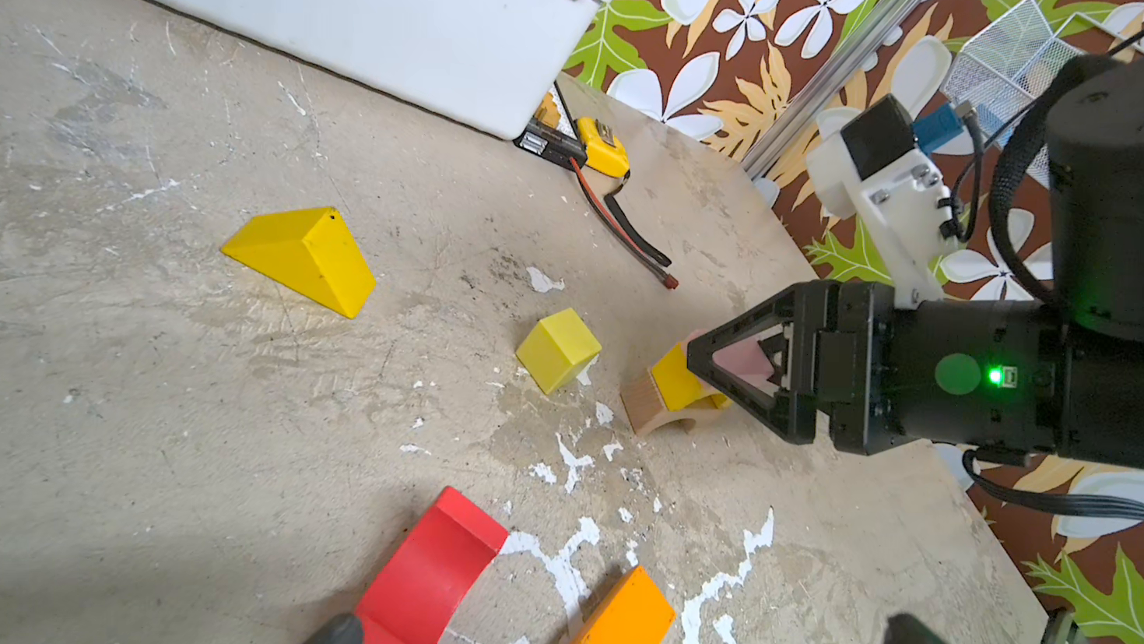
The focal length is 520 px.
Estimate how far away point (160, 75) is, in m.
0.259
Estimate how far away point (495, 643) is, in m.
0.207
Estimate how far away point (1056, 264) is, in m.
0.170
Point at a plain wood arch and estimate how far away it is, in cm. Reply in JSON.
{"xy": [647, 402], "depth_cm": 31.7}
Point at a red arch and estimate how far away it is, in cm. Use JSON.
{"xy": [428, 592], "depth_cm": 19.0}
